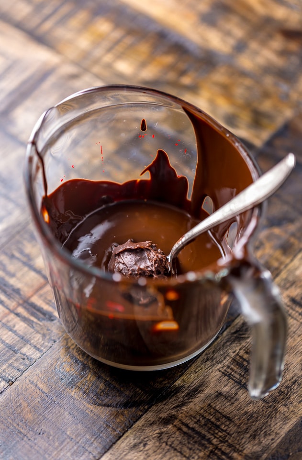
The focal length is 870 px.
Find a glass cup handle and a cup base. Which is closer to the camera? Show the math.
Glass cup handle: at (261, 323), depth ≈ 36.4 cm
Cup base: at (150, 367), depth ≈ 43.2 cm
Compare the depths: 36.4 < 43.2
Closer: glass cup handle
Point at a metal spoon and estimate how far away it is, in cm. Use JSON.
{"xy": [240, 202], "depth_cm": 40.6}
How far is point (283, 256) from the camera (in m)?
0.486
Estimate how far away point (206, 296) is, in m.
0.388
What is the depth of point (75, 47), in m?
0.575
